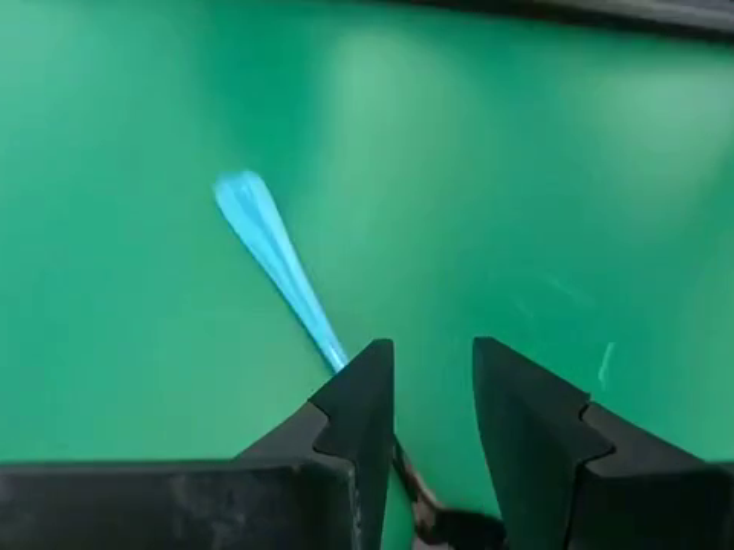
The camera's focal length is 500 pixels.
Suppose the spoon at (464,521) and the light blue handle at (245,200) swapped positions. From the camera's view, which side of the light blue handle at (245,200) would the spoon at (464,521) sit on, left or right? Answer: left
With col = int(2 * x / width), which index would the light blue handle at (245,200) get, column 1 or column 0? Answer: column 0
